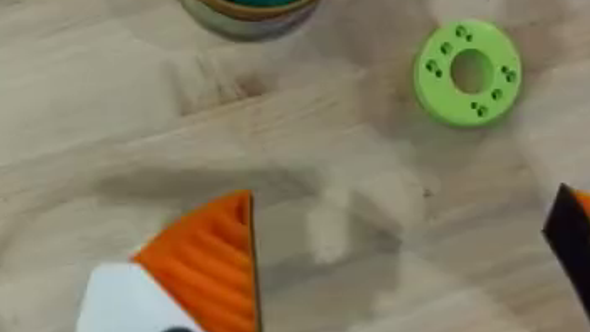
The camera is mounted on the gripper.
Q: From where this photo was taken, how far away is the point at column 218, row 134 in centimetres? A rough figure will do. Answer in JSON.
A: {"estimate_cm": 47}
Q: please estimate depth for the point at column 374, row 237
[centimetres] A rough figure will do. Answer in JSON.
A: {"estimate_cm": 47}
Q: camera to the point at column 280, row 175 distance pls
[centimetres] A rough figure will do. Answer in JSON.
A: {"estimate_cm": 47}
